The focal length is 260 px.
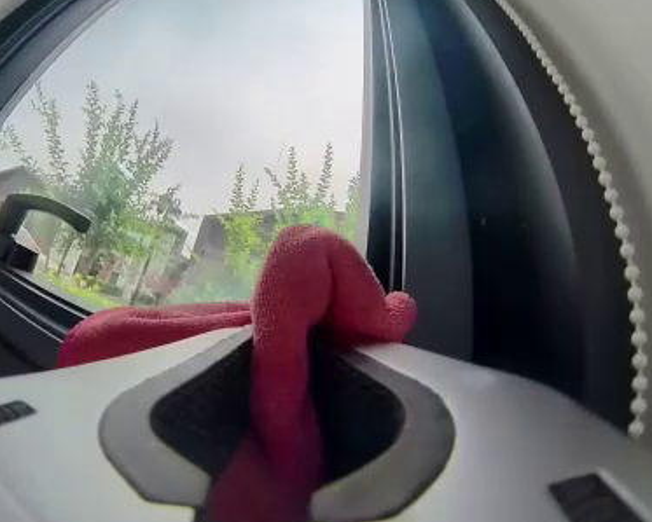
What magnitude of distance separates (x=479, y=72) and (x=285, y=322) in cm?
16.9

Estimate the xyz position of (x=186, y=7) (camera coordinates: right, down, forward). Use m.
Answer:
(-0.290, -0.541, 0.353)

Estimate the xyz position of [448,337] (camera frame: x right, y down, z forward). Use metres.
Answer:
(0.049, 0.032, 0.105)

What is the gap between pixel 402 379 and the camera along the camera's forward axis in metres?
0.073

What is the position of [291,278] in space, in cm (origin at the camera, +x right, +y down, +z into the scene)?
(-1.3, 0.7, 9.9)

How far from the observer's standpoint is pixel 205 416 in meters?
0.074

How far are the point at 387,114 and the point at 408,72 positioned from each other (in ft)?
0.103

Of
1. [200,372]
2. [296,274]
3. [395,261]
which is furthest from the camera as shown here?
[395,261]

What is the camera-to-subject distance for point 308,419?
10.2 centimetres

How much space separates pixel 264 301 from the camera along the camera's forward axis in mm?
99

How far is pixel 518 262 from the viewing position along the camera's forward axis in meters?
0.099

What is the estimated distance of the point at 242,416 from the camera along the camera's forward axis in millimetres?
97

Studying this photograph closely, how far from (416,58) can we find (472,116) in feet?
0.212

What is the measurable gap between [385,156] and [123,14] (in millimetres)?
752

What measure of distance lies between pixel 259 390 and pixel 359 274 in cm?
5.8

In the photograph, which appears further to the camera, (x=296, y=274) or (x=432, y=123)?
(x=432, y=123)

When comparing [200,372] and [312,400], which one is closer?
[200,372]

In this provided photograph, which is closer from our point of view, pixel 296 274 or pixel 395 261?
pixel 296 274

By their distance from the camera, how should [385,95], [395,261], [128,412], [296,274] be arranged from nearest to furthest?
1. [128,412]
2. [296,274]
3. [395,261]
4. [385,95]

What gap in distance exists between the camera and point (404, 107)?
0.135m

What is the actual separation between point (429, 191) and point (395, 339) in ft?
0.226

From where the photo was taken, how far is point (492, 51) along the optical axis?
0.372 feet

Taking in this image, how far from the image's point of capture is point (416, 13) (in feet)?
0.542
